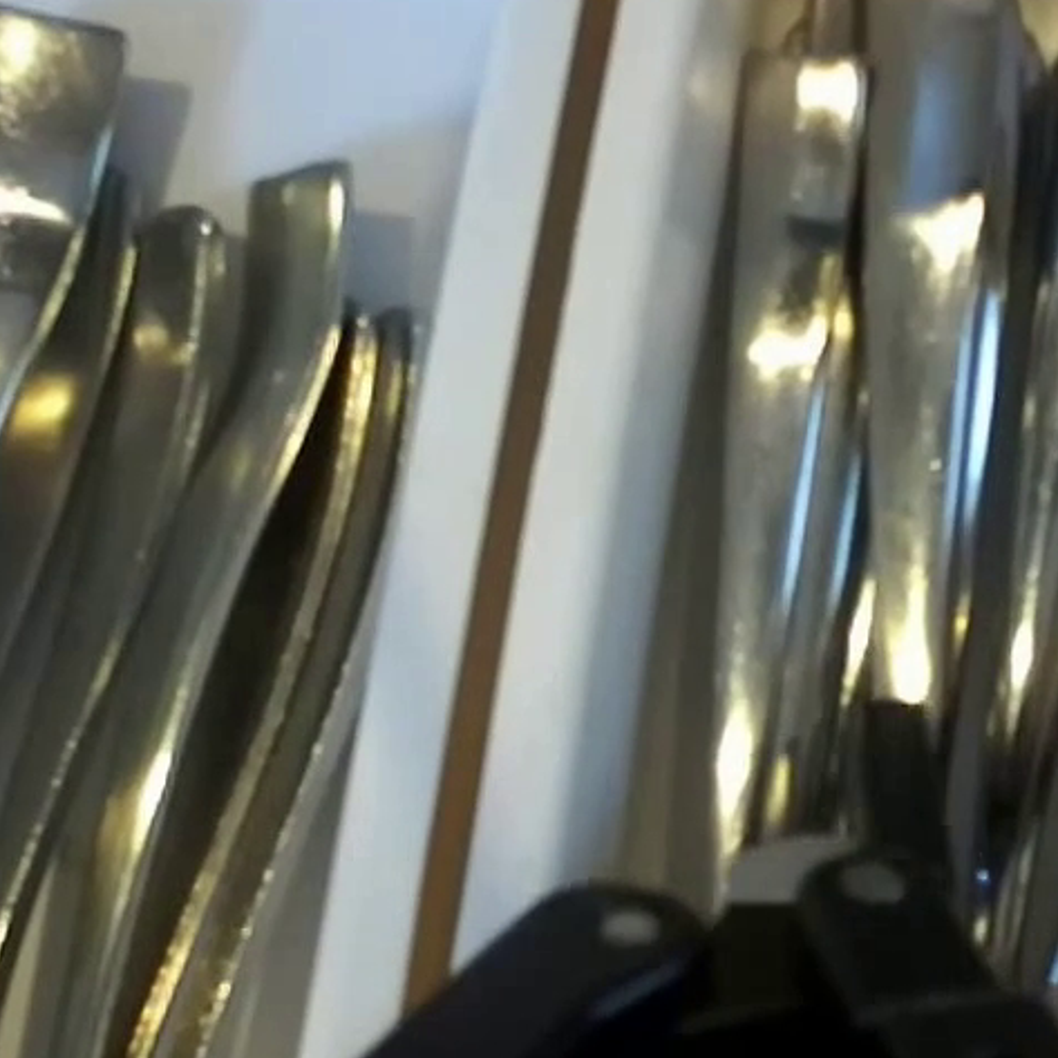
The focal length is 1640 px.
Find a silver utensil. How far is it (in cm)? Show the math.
Location: (166, 754)
Endpoints: (105, 721), (243, 759)
Apparent size = sqrt((243 - 105)^2 + (759 - 721)^2) = 143 px
True size: about 1.5 cm
Distance = focal length * true size / apparent size = 1640 * 1.5 / 143 = 17.2 cm
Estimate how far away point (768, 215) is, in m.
0.189
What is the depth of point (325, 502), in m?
0.190
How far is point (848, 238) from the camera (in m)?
0.192
